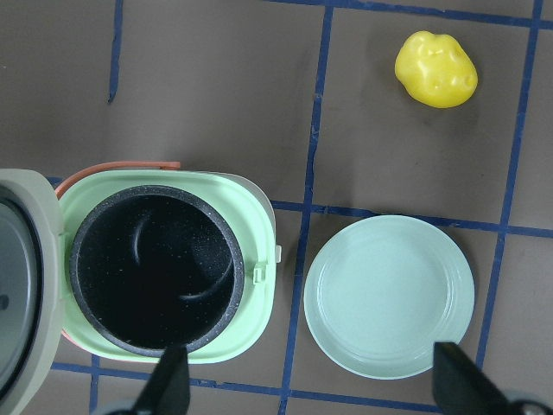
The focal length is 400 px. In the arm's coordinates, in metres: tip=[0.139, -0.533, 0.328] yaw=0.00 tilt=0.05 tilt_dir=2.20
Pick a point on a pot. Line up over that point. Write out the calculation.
Pot: pixel (151, 280)
Going straight down, the gripper lands at: (298, 241)
Gap right in the picture ≈ -0.155 m
Gap up in the picture ≈ -0.029 m
Picture right, in the arm's axes = (cos(yaw), sin(yaw)) = (cos(0.00), sin(0.00)) = (1.000, 0.000)
Picture up, in the arm's axes = (-sin(yaw), cos(yaw)) = (0.000, 1.000)
Move = gap right × picture right + gap up × picture up = -0.155 × (1.000, 0.000) + (-0.029) × (0.000, 1.000) = (-0.155, -0.029) m
New position = tip + move = (0.139, -0.533) + (-0.155, -0.029) = (-0.016, -0.562) m
Length of the move = √((-0.155)² + (-0.029)²) = 0.158 m
Lined up already (within 0.02 m)? 0.158 ≥ 0.02, so no
